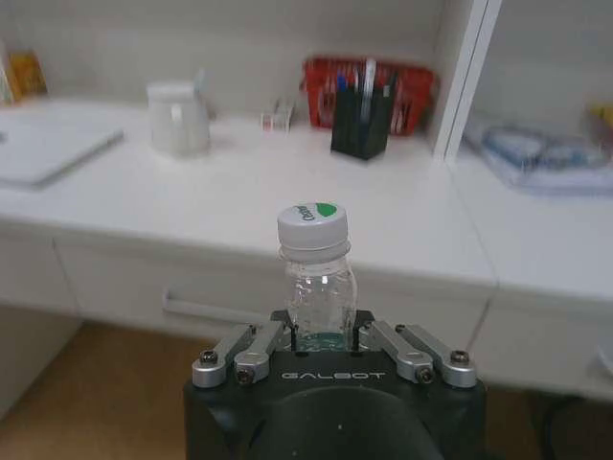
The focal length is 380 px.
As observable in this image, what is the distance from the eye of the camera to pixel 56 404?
1.061 metres

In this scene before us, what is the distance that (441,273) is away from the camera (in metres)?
0.401

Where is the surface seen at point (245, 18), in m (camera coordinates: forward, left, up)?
(0.774, 0.117, 0.445)

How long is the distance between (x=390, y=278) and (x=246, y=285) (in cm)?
16.2

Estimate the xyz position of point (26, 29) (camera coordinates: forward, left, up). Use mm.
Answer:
(857, 634, 468)

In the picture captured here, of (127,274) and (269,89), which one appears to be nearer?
(127,274)

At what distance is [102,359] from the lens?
119.6 cm

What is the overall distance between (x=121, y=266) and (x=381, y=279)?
30.8 centimetres

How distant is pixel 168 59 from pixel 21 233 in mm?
555

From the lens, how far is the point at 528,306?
0.392m

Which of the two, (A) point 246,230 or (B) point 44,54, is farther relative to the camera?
(B) point 44,54

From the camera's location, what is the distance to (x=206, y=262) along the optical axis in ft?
1.414

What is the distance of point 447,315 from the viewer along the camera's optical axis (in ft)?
1.369

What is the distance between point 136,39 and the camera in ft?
2.729

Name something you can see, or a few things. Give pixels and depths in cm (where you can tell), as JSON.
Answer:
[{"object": "white mug", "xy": [179, 117], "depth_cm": 57.3}, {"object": "small clear bottle", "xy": [315, 273]}, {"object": "black pen holder", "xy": [361, 119], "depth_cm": 58.7}]

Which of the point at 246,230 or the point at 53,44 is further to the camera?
the point at 53,44

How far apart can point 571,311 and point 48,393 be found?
1300mm

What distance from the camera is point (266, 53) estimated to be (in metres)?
0.803
